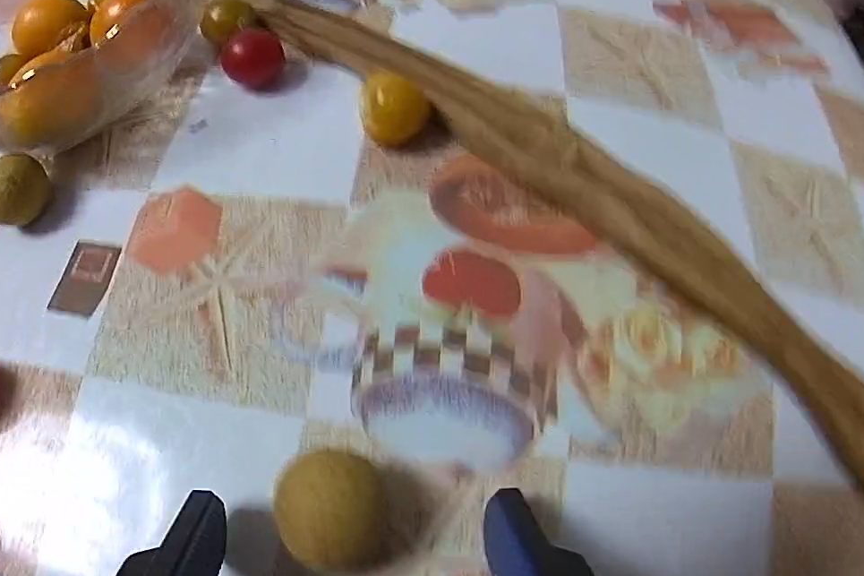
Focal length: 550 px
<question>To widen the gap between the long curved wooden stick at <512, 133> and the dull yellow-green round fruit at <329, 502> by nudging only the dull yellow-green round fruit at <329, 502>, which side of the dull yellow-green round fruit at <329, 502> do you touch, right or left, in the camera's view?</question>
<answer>right</answer>
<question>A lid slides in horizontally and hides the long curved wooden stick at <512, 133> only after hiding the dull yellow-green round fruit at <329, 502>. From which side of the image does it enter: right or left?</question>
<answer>left</answer>
